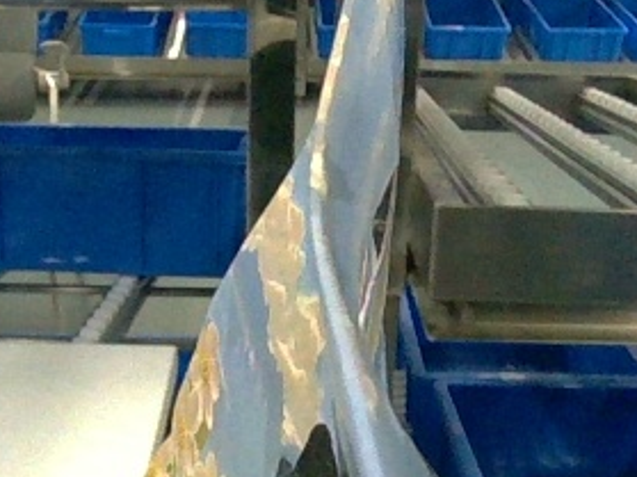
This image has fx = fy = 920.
Work out whether the spot at [583, 297] or the flower gift bag seen at [281, 364] is the more distant one. -> The spot at [583, 297]
Looking at this photo, would you say the spot at [53, 471] is nearer to the camera than the spot at [460, 94]? -> Yes
How much distance lies between the flower gift bag seen at [281, 364] and the spot at [606, 441], point to point? Roughly is fine. -> Roughly 122 centimeters
If you stretched a string from the spot at [590, 309] straight to the spot at [320, 439], how long would it be? Roughly is fine. -> Roughly 63 centimeters
How far is the spot at [590, 309] from me, looking through this camera? Roughly is fine. -> Roughly 68 centimeters
Is it more than 84 centimeters from the camera to the spot at [606, 441]? -> Yes
